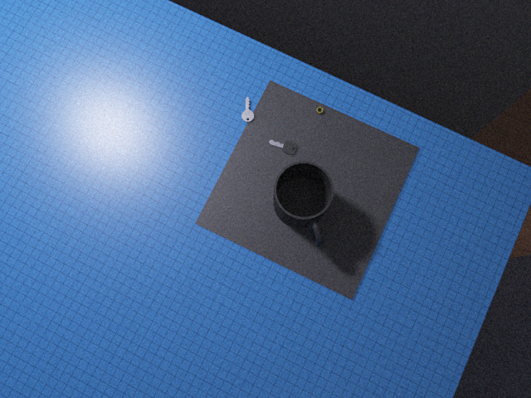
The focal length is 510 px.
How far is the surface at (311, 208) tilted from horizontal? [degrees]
0 degrees.
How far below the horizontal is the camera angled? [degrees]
78 degrees.
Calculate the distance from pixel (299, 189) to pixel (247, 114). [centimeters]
14.3 cm.
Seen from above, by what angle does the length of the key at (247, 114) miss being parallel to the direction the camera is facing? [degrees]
9 degrees.
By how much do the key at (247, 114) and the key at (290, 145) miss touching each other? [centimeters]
4.3 cm.
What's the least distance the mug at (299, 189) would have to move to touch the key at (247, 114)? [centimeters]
10.8 cm.
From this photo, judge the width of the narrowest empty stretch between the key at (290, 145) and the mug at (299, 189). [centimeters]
3.5 cm.
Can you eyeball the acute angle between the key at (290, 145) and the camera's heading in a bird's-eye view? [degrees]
71 degrees.
